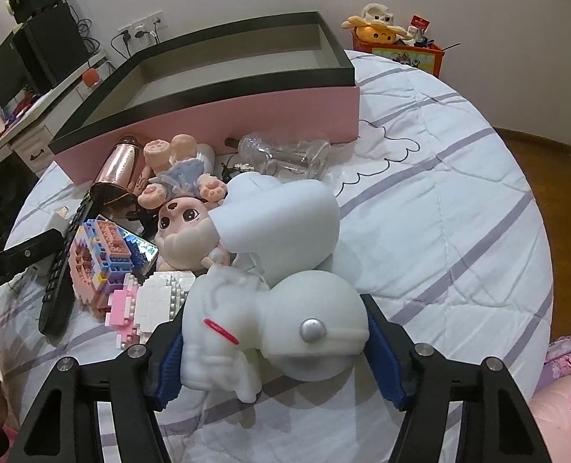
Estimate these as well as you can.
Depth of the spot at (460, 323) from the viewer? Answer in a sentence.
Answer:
The distance from the camera to the spot at (460, 323) is 0.105 m.
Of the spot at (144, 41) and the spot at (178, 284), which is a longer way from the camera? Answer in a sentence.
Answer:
Of the two, the spot at (144, 41) and the spot at (178, 284), the farther is the spot at (144, 41).
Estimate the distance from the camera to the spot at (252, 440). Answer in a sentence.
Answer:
In camera coordinates, the spot at (252, 440) has a depth of 0.089 m.
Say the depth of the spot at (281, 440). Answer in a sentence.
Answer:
From the look of it, the spot at (281, 440) is 0.088 m from the camera.
